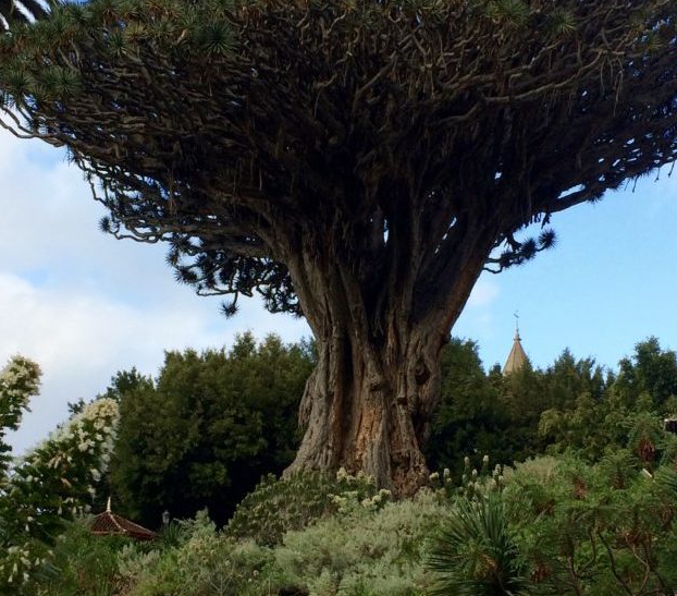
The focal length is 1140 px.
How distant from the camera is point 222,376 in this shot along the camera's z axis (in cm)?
3289

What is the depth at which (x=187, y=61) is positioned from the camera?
18817mm

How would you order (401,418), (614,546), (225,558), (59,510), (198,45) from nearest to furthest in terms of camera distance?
(59,510) < (614,546) < (225,558) < (198,45) < (401,418)

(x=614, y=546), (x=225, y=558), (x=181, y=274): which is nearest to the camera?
(x=614, y=546)

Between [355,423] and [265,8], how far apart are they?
26.0 feet

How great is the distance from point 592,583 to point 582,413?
70.2ft

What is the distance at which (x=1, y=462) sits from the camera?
604cm

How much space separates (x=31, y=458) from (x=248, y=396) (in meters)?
26.5

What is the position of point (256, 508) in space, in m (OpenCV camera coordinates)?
(-1.33, 3.39, 18.49)

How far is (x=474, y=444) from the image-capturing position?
33.1m

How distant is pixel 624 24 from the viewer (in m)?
21.0

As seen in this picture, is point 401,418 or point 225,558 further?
point 401,418

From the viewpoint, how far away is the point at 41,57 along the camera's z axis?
66.0 feet

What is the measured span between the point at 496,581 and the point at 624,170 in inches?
654

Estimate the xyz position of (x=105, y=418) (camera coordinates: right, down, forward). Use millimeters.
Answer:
(-1244, 643, 6083)

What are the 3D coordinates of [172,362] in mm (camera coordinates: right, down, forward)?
(-5084, 1966, 34945)

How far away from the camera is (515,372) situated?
38.0m

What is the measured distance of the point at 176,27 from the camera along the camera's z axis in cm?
1849

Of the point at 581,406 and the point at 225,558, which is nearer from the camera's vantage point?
the point at 225,558

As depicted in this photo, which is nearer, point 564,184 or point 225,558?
point 225,558

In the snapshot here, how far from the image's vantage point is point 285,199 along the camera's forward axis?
21390mm

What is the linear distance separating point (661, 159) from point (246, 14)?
1054 cm

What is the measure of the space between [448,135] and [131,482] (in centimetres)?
1609
